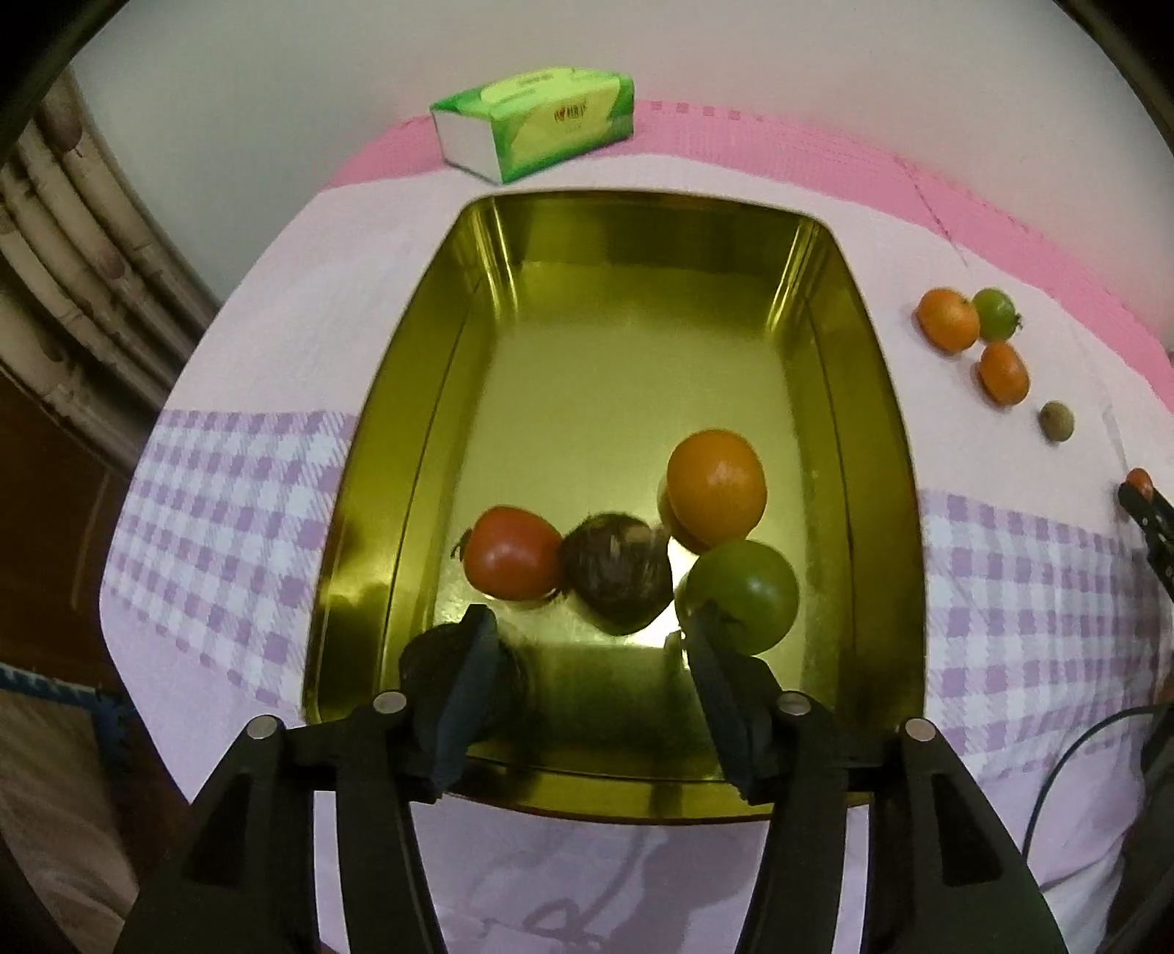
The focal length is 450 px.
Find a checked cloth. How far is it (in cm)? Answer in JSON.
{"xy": [243, 500], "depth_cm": 18.0}
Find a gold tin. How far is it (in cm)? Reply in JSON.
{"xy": [858, 410], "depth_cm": 15.2}
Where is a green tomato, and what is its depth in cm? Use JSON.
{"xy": [742, 595], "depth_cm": 12.3}
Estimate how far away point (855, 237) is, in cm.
23.2
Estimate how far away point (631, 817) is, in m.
0.088
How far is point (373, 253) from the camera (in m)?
0.244
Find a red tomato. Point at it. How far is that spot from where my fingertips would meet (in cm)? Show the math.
Where the fingertips would meet: pixel (588, 613), depth ≈ 13.1 cm
Red tomato: pixel (513, 551), depth ≈ 13.7 cm
Ahead = object depth - fingertip depth = 13.7 - 13.1 = 0.6 cm
Right of the fingertips ≈ -2.3 cm
Down from the fingertips ≈ -1.8 cm
Distance = sqrt(ahead^2 + right^2 + down^2) = sqrt(0.6^2 + (-2.3)^2 + (-1.8)^2) = 3.0 cm
